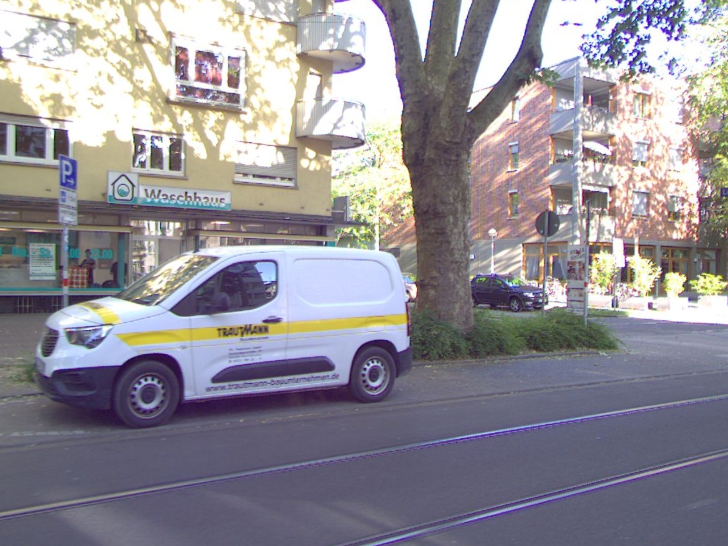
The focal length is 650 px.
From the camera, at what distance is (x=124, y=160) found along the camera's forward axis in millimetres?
18827

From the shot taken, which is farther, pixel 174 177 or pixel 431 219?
pixel 174 177

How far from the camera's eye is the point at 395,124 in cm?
1176

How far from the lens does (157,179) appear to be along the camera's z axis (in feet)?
63.9

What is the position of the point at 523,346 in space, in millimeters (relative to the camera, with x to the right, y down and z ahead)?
(2972, 1336, 12932)

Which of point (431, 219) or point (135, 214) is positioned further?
point (135, 214)

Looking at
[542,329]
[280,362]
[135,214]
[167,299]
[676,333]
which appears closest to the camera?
[167,299]

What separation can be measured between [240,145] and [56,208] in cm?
1348

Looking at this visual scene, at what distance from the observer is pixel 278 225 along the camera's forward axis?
24.9 m

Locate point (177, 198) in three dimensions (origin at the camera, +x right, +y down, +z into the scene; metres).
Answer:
(-5.63, -2.15, 19.08)

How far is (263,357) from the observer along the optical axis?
6931mm

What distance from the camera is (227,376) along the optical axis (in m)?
6.66

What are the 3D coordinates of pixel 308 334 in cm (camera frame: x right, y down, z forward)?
(-63, 66, 726)

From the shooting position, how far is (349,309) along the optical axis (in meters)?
7.63

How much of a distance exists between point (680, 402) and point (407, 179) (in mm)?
5424

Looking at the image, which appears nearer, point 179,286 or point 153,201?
point 179,286

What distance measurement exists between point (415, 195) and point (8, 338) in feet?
26.6

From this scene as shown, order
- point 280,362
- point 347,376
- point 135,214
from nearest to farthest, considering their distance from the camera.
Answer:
point 280,362 → point 347,376 → point 135,214

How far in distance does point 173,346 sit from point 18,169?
1366 cm

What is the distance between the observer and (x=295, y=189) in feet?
73.7

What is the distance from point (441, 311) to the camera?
1152 cm

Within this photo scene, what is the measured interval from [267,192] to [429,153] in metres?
11.4

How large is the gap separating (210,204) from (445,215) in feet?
33.9
